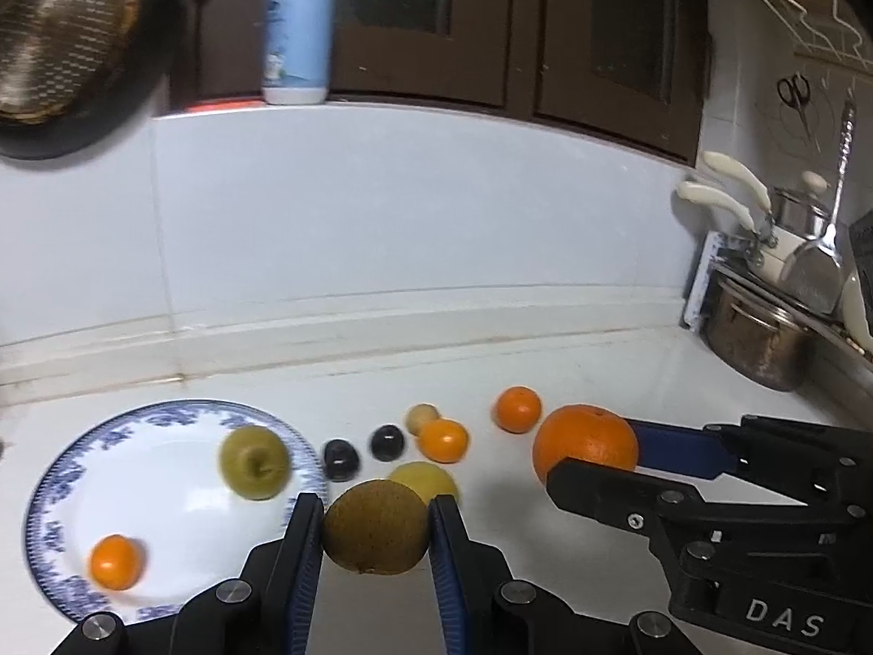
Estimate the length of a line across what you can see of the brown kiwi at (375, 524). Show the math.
Real size ≈ 2.4 cm
Edge pixels: (375, 479), (375, 573)
Apparent size = 573 - 479 = 94 px
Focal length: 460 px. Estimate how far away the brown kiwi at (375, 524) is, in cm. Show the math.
Depth = focal length × real size / apparent size = 460 × 2.4 / 94 = 11.7 cm
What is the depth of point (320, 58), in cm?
32.1
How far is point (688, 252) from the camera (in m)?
0.559
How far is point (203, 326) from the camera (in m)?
0.416
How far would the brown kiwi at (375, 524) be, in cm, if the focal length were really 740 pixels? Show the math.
Depth = focal length × real size / apparent size = 740 × 2.4 / 94 = 18.9 cm
